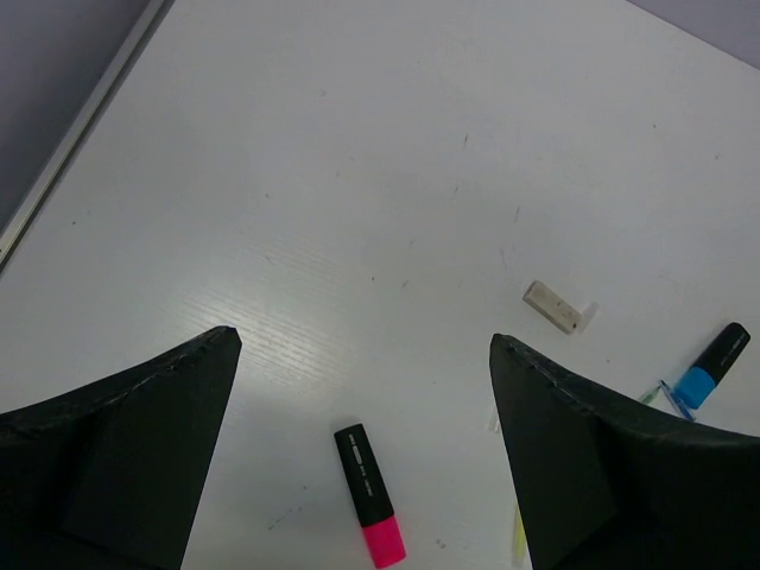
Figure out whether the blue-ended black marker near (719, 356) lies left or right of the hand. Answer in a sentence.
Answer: The blue-ended black marker near (719, 356) is positioned to the gripper's right.
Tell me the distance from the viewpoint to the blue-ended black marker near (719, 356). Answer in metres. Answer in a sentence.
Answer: The distance from the camera to the blue-ended black marker near (719, 356) comes out to 0.440 m.
